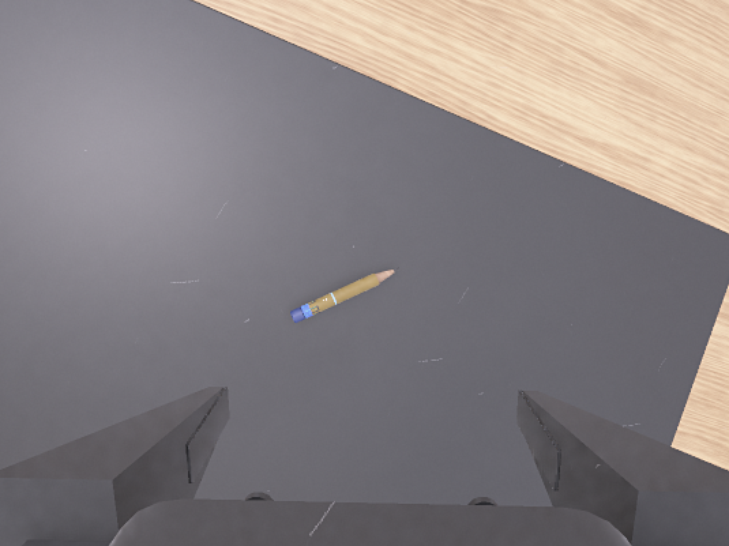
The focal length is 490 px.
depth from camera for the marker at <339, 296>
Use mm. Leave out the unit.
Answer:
425
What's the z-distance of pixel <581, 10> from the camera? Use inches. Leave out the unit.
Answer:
46
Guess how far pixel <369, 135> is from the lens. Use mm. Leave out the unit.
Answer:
432
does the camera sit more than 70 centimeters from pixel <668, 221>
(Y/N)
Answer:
N
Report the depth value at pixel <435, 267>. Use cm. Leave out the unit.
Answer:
45
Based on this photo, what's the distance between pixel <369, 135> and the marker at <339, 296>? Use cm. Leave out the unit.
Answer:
14
